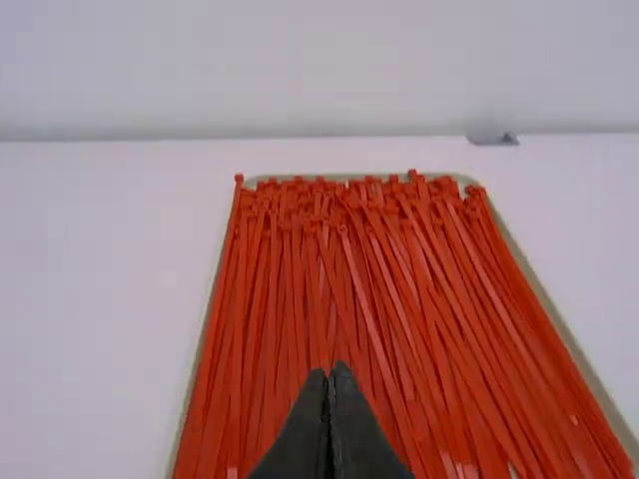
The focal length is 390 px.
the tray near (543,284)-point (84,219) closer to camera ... tray near (543,284)
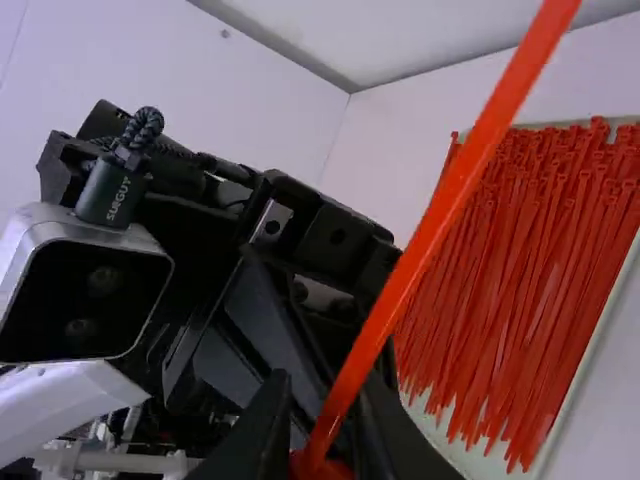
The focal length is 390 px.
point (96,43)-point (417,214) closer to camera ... point (417,214)
